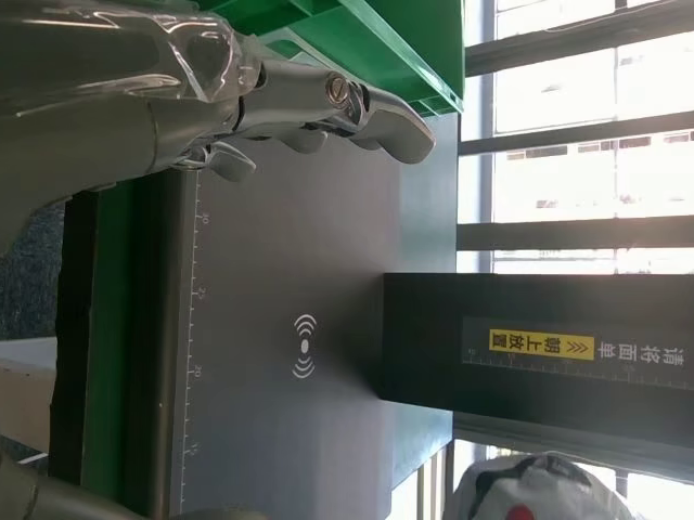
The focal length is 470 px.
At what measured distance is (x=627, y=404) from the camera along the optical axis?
369 millimetres

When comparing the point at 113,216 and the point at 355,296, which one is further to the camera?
the point at 355,296

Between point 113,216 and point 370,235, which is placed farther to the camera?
point 370,235

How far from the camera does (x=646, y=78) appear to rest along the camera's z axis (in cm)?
277.8

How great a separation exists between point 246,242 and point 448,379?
24.6cm

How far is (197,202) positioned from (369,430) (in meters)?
0.30

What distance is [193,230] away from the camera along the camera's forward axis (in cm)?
25.6

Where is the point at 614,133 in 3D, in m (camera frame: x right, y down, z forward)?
(1.563, -0.743, 2.868)

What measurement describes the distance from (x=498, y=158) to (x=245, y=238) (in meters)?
3.19

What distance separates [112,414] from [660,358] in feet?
1.24

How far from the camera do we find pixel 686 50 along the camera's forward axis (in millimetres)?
2682

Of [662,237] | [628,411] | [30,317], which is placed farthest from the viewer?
[662,237]

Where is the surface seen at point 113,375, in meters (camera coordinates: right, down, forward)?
(-0.126, 0.062, 0.240)

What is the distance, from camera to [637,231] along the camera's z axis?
2707 mm

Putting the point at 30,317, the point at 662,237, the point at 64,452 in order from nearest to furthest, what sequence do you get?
the point at 64,452, the point at 30,317, the point at 662,237

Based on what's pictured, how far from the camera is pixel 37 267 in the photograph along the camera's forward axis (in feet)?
2.78

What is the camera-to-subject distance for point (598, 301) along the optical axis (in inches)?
15.19

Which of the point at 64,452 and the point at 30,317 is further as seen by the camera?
the point at 30,317

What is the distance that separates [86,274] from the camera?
23.6 cm

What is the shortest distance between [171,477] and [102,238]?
13.2 centimetres

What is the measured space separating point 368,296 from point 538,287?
152mm

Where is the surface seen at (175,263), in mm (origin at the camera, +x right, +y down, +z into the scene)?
(-94, 2, 247)

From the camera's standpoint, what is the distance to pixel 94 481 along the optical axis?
0.753 feet
